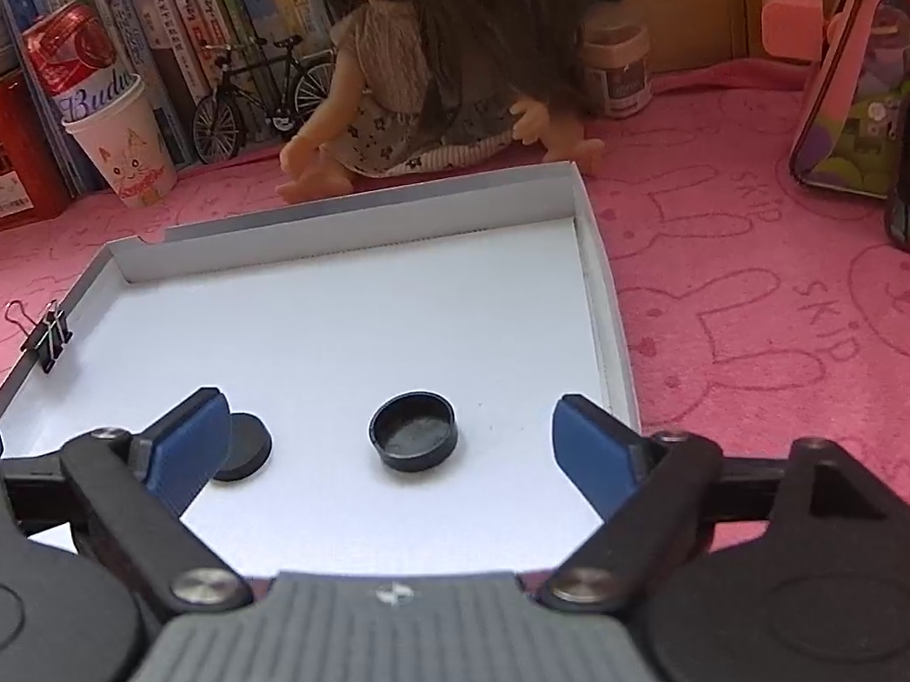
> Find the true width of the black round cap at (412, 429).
3 cm
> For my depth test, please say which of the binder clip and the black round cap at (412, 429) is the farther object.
the binder clip
